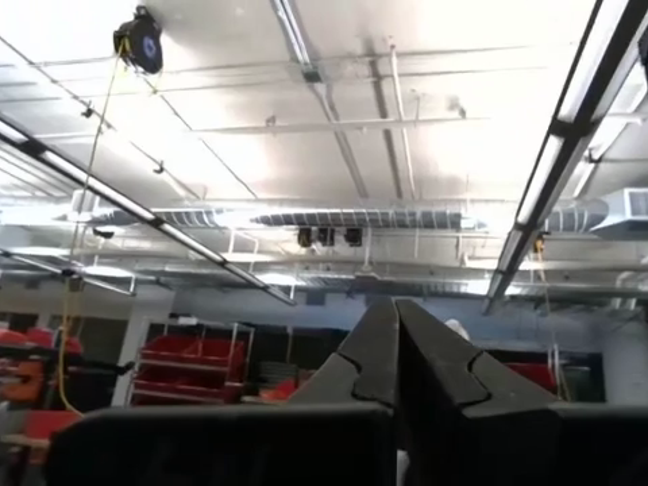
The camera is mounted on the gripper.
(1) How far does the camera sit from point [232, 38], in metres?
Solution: 2.743 metres
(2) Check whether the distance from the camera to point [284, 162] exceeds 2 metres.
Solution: yes
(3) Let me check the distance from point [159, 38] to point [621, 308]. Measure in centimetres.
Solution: 534.8 centimetres
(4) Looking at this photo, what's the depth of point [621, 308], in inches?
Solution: 190.1 inches
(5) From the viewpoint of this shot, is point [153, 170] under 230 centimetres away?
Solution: no
